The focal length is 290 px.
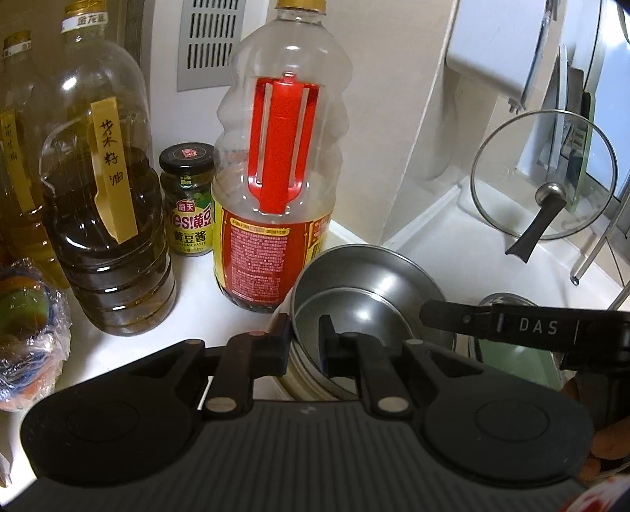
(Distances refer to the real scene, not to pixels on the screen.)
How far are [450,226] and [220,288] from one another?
1.399 ft

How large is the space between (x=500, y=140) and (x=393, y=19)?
0.49 meters

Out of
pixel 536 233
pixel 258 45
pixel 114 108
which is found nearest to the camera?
pixel 114 108

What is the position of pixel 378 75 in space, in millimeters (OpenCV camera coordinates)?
(65, -160, 230)

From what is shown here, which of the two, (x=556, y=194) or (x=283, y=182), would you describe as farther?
(x=556, y=194)

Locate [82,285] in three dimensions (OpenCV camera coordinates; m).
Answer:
(-0.189, 0.031, 0.192)

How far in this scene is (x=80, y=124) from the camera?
12.6 cm

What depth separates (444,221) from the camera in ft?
1.69

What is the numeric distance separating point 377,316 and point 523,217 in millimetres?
574

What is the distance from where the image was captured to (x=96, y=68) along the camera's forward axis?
4.82 inches

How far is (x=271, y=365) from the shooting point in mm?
99

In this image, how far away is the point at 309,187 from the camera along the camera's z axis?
224 millimetres

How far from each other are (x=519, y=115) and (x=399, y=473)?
50.8 centimetres

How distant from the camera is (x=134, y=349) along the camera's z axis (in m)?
0.23

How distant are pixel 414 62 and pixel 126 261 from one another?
0.945ft

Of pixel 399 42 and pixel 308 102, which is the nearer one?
pixel 308 102

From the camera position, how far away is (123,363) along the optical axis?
0.722ft

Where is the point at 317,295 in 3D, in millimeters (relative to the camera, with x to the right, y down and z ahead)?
(7, 31, 200)

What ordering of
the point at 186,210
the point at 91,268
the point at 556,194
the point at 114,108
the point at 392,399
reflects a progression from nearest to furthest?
the point at 392,399 → the point at 114,108 → the point at 91,268 → the point at 186,210 → the point at 556,194

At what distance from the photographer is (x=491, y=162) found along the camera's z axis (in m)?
0.56

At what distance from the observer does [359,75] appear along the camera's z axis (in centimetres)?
24.2

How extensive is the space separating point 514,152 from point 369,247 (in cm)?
57.5

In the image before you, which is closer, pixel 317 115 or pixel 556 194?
pixel 317 115
